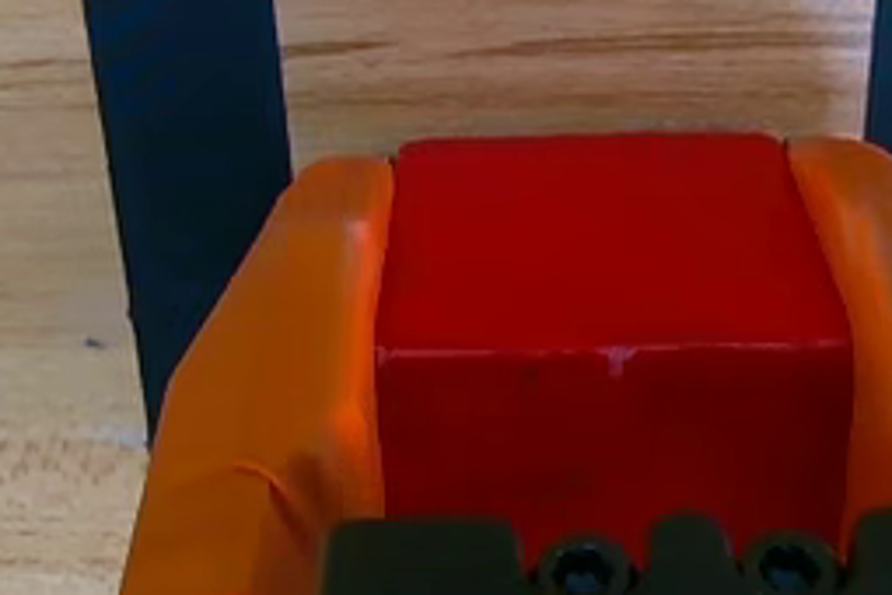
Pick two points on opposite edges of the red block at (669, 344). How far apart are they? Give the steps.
Actual size ≈ 3.8 cm
Edge pixels: (380, 354), (849, 339)
Apparent size = √((849 - 380)² + (354 - 339)²) = 469 px
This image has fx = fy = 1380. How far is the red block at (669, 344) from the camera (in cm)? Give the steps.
Depth = focal length × actual size / apparent size = 1380 × 3.8 / 469 = 11.2 cm
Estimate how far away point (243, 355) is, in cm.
10.7
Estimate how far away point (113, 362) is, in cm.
15.9
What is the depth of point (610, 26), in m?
0.143
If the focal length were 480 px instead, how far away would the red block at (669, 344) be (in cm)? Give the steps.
Depth = focal length × actual size / apparent size = 480 × 3.8 / 469 = 3.9 cm
